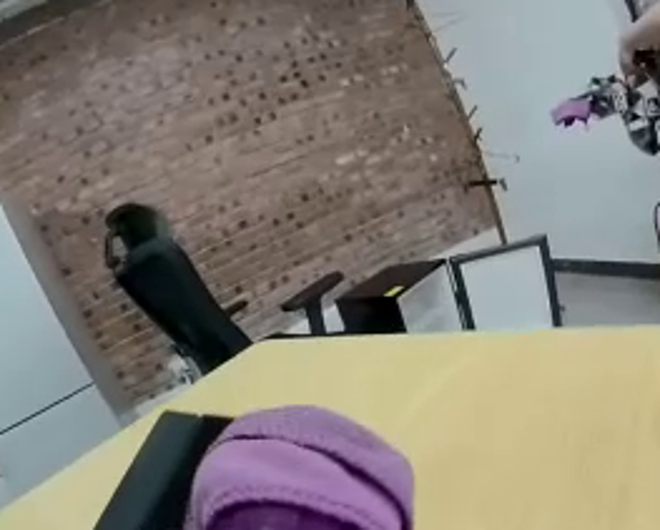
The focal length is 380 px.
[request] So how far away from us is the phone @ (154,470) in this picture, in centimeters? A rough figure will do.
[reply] It's 16 centimeters away.
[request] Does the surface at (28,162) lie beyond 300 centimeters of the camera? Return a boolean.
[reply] false
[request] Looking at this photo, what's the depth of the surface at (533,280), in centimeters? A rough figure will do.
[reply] It's roughly 150 centimeters from the lens.
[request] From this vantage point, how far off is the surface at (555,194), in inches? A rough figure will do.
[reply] Roughly 86 inches from the viewpoint.
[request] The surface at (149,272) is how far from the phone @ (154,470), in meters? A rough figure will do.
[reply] 0.89 meters
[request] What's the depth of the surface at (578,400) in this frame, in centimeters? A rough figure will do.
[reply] I'd say 23 centimeters.
